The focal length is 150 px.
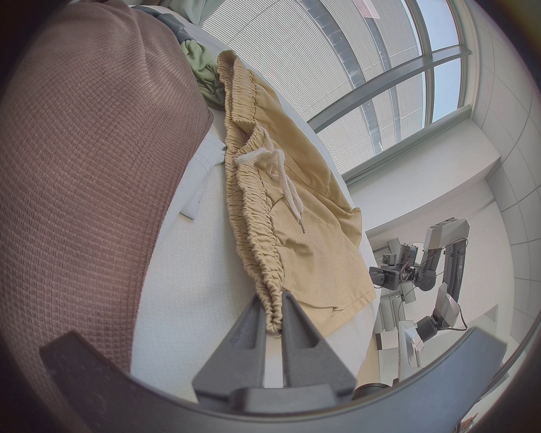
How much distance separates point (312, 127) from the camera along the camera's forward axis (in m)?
1.267

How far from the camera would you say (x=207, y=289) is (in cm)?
7.5

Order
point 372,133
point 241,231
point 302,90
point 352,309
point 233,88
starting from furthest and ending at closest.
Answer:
point 372,133
point 302,90
point 352,309
point 233,88
point 241,231

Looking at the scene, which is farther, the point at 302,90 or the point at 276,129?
the point at 302,90

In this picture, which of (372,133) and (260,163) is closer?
(260,163)

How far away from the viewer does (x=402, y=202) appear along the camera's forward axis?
4.948ft

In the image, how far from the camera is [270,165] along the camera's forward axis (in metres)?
0.139

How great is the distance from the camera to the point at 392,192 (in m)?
1.604

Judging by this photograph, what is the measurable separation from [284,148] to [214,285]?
0.176m

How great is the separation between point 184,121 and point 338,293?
0.779 ft

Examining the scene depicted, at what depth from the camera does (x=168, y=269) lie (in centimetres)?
6.3

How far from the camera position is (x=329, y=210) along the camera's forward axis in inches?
10.98

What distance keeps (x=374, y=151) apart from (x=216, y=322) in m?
2.322

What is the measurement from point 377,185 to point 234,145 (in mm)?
2280

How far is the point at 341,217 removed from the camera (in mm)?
328

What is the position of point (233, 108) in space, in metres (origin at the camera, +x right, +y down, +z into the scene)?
(-0.038, -0.112, 0.128)

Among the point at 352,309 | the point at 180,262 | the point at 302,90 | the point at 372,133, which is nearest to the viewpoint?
the point at 180,262

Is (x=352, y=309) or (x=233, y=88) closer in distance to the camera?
(x=233, y=88)

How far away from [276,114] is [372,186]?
7.277ft

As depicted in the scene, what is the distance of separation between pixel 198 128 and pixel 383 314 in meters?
2.748

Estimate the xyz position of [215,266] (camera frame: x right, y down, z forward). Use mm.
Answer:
(-35, 31, 85)

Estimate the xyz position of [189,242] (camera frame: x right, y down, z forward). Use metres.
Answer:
(-0.048, 0.015, 0.079)

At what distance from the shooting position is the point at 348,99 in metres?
1.046
